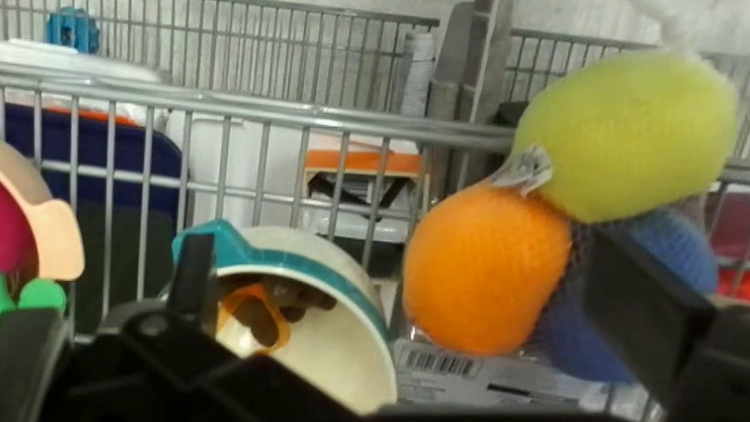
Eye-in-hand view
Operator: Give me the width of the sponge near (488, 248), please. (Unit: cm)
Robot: 6.4 centimeters
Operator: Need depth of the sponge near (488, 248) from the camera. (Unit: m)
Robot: 0.291 meters
